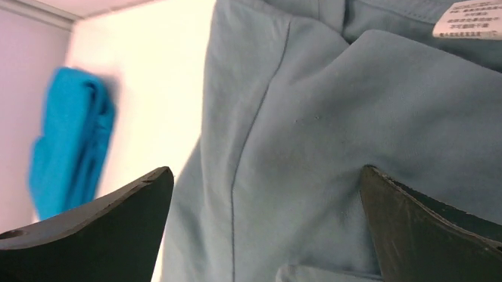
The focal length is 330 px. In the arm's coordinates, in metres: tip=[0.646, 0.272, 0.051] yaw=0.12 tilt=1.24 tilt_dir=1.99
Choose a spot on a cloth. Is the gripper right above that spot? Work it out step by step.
Cloth: pixel (69, 153)
Where the gripper would land: (302, 179)
Offset right in the picture ≈ -0.314 m
Offset up in the picture ≈ 0.052 m
Picture right, in the arm's axes = (cos(yaw), sin(yaw)) = (cos(0.12), sin(0.12)) = (0.993, 0.120)
Picture up, in the arm's axes = (-sin(yaw), cos(yaw)) = (-0.120, 0.993)
Move = offset right × picture right + offset up × picture up = -0.314 × (0.993, 0.120) + 0.052 × (-0.120, 0.993) = (-0.318, 0.014) m
Target = tip + move = (0.646, 0.272) + (-0.318, 0.014) = (0.328, 0.286) m
Distance to move = √((-0.318)² + 0.014²) = 0.318 m
Lined up (within 0.02 m)? 0.318 ≥ 0.02, so no
